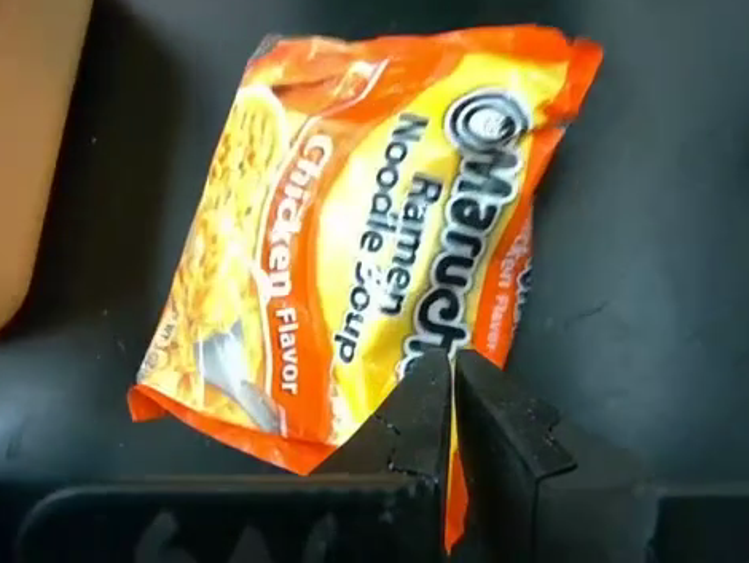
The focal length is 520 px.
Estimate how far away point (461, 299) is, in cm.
13.2
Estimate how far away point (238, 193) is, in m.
0.150
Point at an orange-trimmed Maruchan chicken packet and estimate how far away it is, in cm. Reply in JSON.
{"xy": [356, 267], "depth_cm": 13.2}
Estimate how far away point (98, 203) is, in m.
0.202
